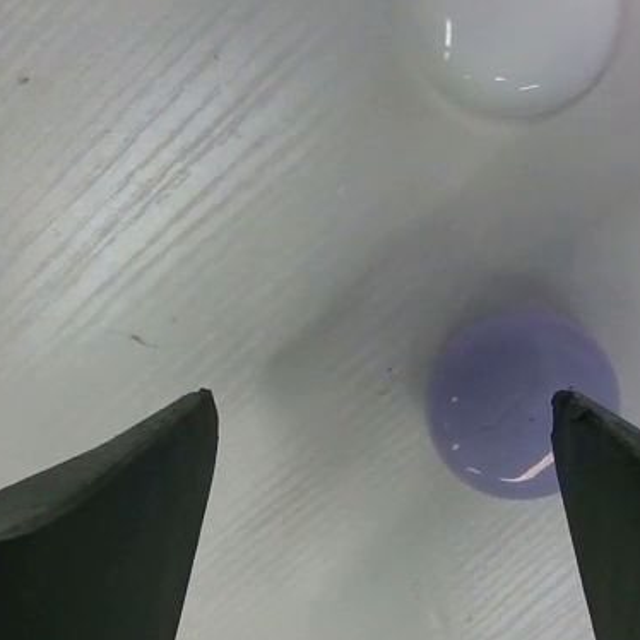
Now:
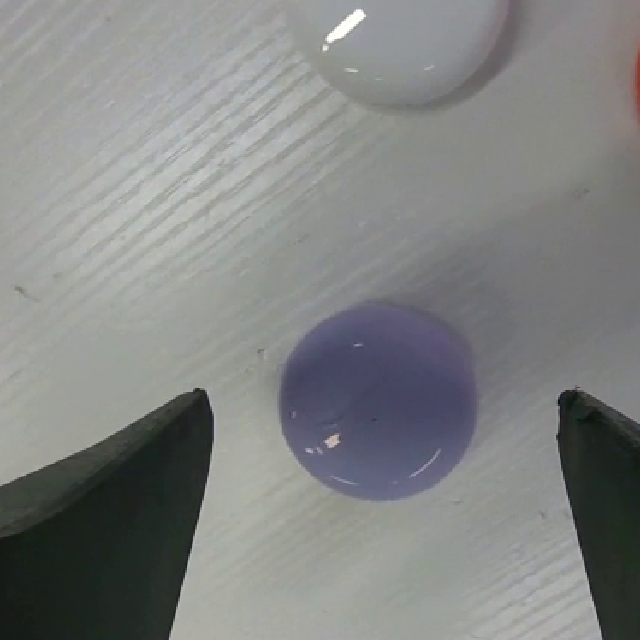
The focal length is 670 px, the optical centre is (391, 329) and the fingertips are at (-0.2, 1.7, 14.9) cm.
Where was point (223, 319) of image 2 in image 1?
[350, 344]
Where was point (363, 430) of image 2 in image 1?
[523, 430]
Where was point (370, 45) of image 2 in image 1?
[507, 58]
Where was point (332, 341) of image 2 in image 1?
[478, 347]
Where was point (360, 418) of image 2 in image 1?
[520, 419]
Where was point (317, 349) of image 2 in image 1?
[463, 357]
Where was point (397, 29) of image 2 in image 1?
[530, 42]
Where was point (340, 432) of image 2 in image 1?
[500, 434]
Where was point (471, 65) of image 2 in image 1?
[594, 70]
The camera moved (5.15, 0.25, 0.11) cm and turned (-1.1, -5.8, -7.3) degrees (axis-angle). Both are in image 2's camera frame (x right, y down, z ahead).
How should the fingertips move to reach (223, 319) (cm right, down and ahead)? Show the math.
Match in image 1: (350, 344)
Lens distortion: small
Corrected for the turn = (350, 344) rotated by (1.1, 5.8, 7.3) degrees = (417, 330)
Parallax in x = 417 − 223 = 194 px
Pixels from centre = 417 − 391 = 26 px
Depth = (focal length × move right − pixels from centre × move ahead) / parallax = (670 × 5.15 − 26 × 0.11) / 194 = (3450.5 − 2.86) / 194 = 3447.64 / 194 = 17.8 cm
Right of the camera = (x − centre x) × depth / focal length = (223 − 391) × 17.8 / 670 = -4.5 cm
Down from the camera = (y − centre y) × depth / focal length = (319 − 329) × 17.8 / 670 = -0.3 cm
Offset = (right, down, depth) − fingertips = (-4.5, -0.3, 17.8) − (-0.2, 1.7, 14.9) = (-4.3, -2.0, 2.9) cm
Between the fingers? no
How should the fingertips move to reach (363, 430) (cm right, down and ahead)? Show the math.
Match in image 1: (523, 430)
Lens distortion: small
Corrected for the turn = (523, 430) rotated by (1.1, 5.8, 7.3) degrees = (581, 440)
Parallax in x = 581 − 363 = 218 px
Pixels from centre = 581 − 391 = 190 px
Depth = (focal length × move right − pixels from centre × move ahead) / parallax = (670 × 5.15 − 190 × 0.11) / 218 = (3450.5 − 20.9) / 218 = 3429.6 / 218 = 15.7 cm
Right of the camera = (x − centre x) × depth / focal length = (363 − 391) × 15.7 / 670 = -0.7 cm
Down from the camera = (y − centre y) × depth / focal length = (430 − 329) × 15.7 / 670 = 2.4 cm
Offset = (right, down, depth) − fingertips = (-0.7, 2.4, 15.7) − (-0.2, 1.7, 14.9) = (-0.5, 0.7, 0.8) cm
Between the fingers? maybe
